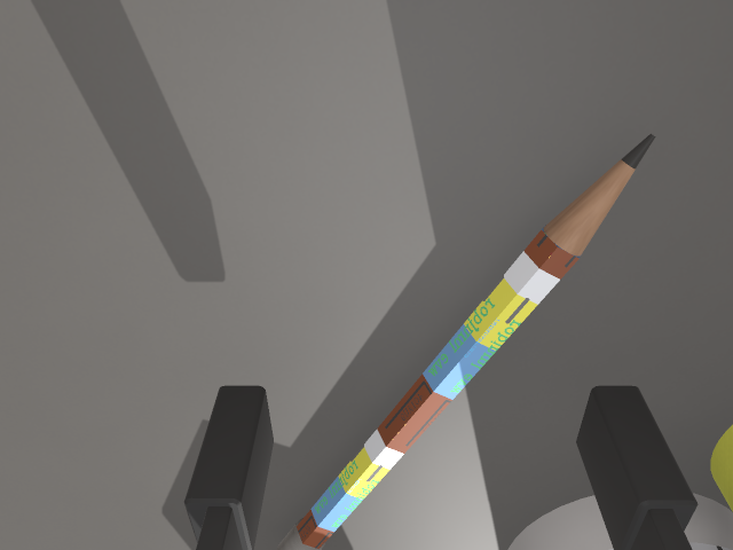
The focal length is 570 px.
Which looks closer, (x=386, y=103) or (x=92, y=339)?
(x=386, y=103)

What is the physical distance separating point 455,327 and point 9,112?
0.303 feet

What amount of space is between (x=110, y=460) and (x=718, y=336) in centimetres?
14.8

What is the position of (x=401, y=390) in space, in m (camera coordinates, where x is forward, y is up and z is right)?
(0.133, -0.027, 0.008)

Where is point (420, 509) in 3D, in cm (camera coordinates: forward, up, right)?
(15.7, -6.4, 1.5)

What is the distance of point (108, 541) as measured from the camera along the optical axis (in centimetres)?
16.9

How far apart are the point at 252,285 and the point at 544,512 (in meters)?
0.10

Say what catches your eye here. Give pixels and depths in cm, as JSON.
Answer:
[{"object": "pencil", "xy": [467, 351], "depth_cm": 11.4}]

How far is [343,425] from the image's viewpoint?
0.14m

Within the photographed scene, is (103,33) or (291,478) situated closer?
(103,33)

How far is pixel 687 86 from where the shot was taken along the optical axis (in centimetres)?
9.4

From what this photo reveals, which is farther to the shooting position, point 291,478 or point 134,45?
point 291,478

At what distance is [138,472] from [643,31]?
0.15m

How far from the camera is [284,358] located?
0.13 m

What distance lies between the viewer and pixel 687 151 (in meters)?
0.10

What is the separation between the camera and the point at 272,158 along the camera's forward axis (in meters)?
0.10

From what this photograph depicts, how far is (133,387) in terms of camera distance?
0.13 meters

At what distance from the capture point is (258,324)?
0.404 feet
